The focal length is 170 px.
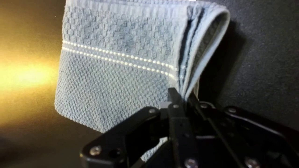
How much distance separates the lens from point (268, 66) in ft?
0.527

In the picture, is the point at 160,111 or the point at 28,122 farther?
the point at 28,122

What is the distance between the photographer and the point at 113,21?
0.201 m

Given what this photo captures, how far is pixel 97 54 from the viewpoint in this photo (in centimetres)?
21.8

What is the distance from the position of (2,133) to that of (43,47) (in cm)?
27.3

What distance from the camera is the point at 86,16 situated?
0.719 feet

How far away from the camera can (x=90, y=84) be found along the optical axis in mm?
225

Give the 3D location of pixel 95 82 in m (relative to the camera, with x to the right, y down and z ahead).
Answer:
(-0.070, -0.003, 0.221)

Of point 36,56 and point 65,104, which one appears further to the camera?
point 36,56

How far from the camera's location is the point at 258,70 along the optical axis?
165mm

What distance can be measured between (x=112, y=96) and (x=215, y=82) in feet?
0.399

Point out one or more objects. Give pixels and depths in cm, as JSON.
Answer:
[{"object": "blue towel", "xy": [112, 86], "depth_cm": 21.2}]

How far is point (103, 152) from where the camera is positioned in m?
0.084

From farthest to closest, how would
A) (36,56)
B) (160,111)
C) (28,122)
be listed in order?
1. (28,122)
2. (36,56)
3. (160,111)

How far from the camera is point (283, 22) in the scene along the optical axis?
0.504 feet

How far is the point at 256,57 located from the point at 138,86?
123mm

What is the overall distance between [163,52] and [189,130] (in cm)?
10.5

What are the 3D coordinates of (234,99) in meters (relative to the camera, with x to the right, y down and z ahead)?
(0.087, 0.016, 0.176)
